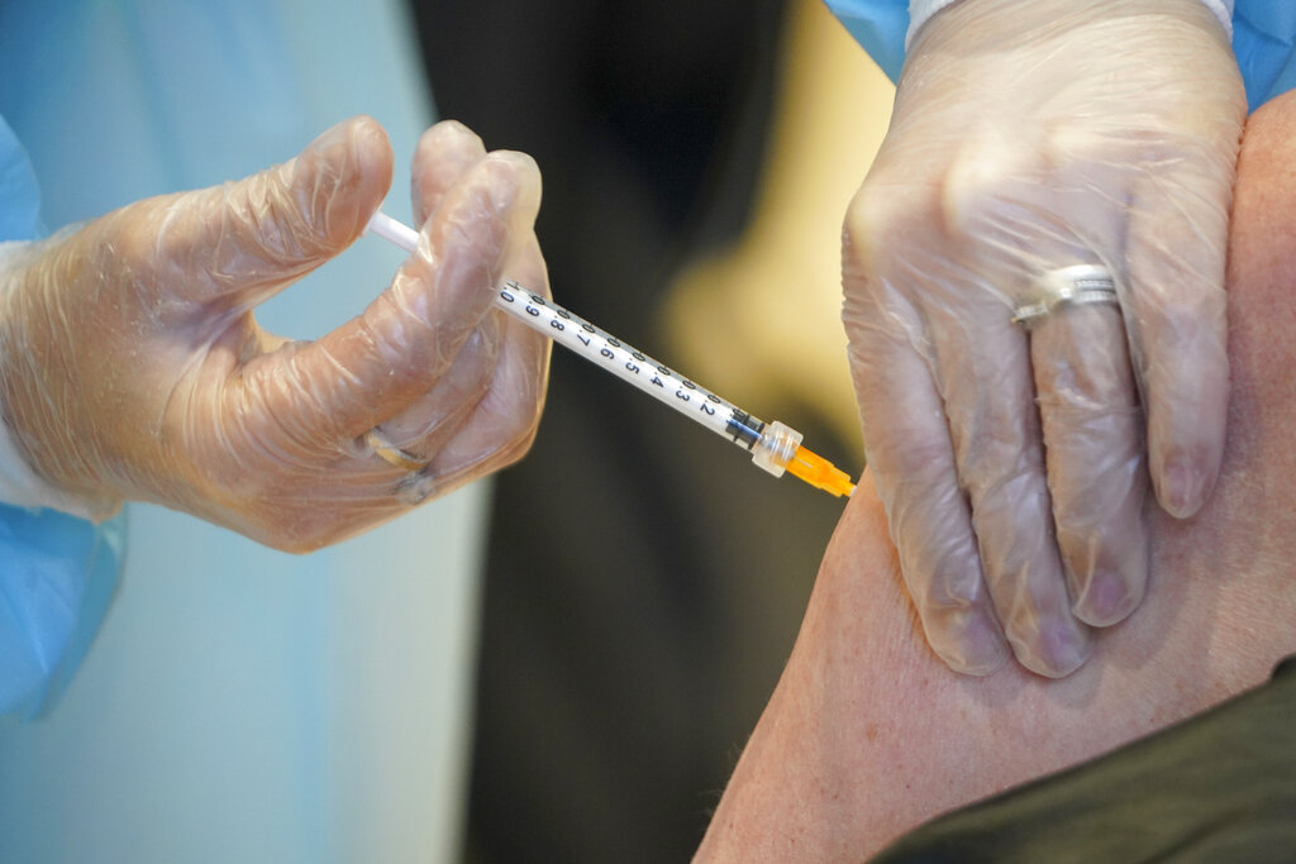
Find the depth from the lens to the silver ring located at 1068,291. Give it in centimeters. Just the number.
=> 22.4
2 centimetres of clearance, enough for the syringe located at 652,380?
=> yes
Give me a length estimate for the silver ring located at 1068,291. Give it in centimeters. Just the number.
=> 1.9
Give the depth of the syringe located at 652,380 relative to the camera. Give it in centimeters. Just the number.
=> 29.0
